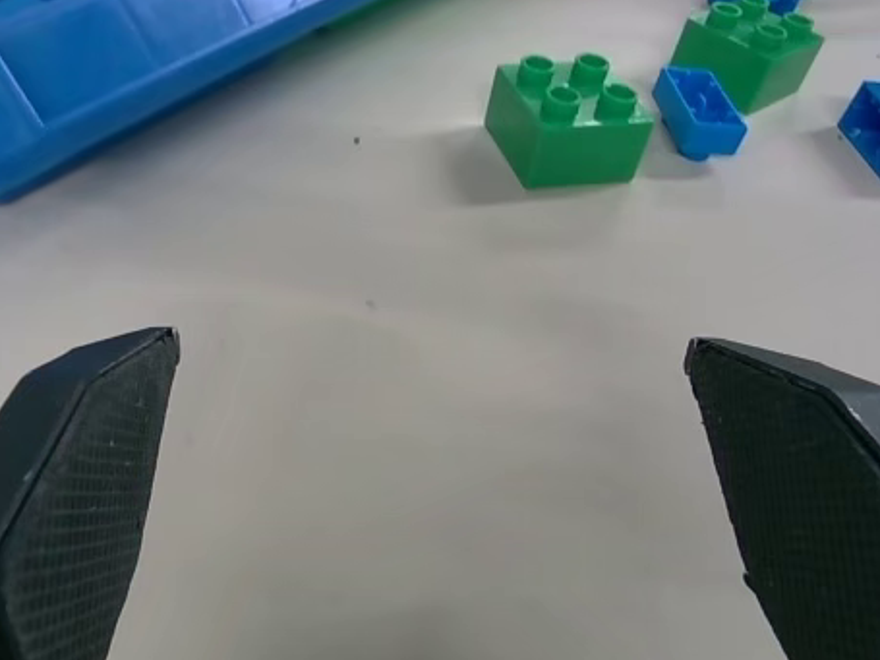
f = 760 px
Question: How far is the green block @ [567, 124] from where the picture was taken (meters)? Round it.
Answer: 0.19 meters

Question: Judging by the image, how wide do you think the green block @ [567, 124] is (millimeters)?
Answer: 44 millimeters

